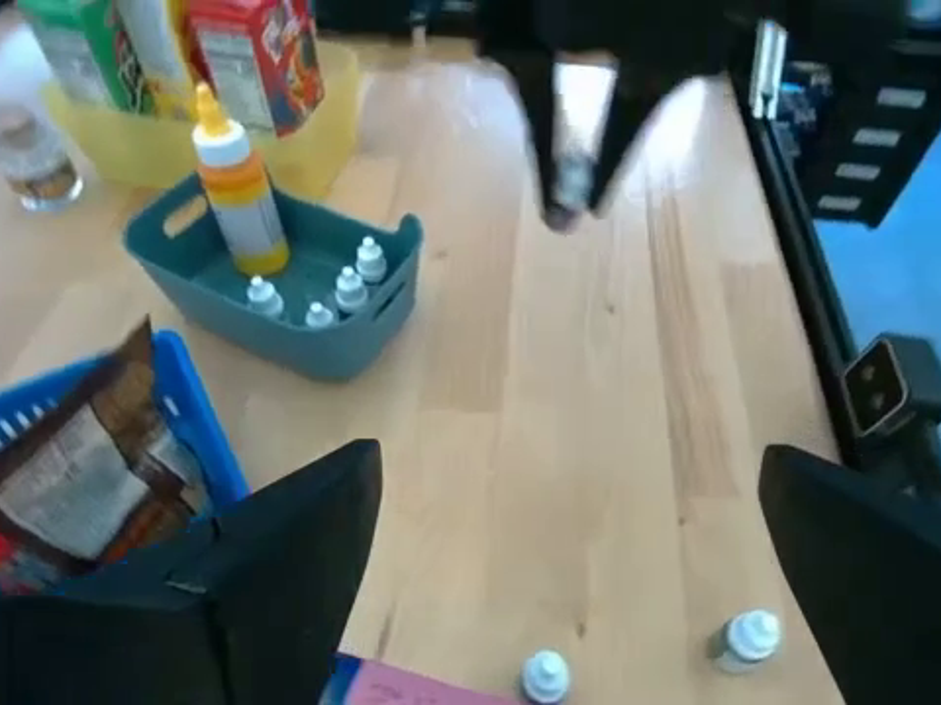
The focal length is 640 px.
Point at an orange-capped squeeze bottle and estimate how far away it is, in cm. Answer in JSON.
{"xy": [240, 187], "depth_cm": 36.0}
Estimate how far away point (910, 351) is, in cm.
32.5
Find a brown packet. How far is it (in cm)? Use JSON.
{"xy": [73, 461], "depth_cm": 23.0}
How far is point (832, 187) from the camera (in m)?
0.71
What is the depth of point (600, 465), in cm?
34.0
